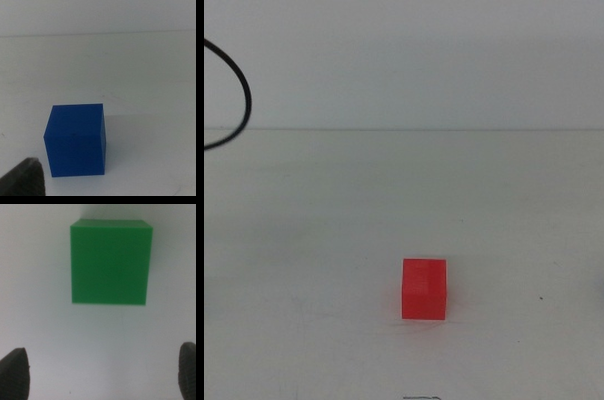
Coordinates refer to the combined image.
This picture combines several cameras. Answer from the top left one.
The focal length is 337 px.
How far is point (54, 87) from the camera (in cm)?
46.8
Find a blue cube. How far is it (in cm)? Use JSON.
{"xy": [74, 141], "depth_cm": 29.8}
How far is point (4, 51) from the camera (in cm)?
57.6
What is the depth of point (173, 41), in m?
0.594
